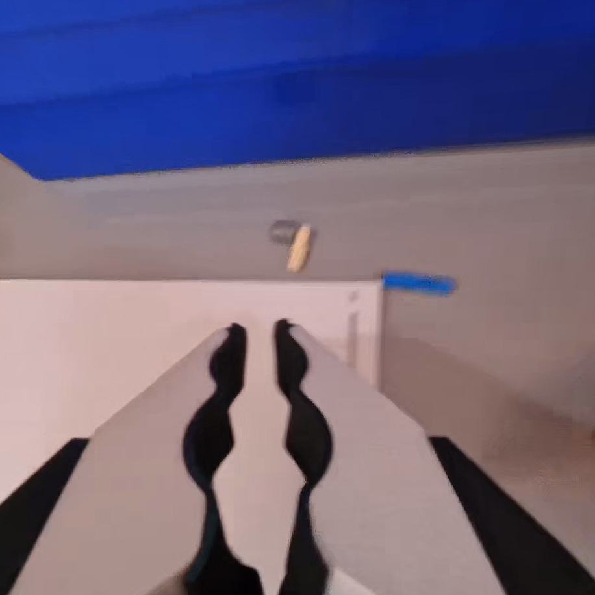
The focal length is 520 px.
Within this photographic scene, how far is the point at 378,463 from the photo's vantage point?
88 mm

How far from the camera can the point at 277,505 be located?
16.9cm

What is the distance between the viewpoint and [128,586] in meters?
0.06

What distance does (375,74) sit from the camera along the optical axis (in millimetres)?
169

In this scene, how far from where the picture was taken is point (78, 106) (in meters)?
0.18

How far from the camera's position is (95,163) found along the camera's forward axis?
216mm

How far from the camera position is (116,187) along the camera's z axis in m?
0.23
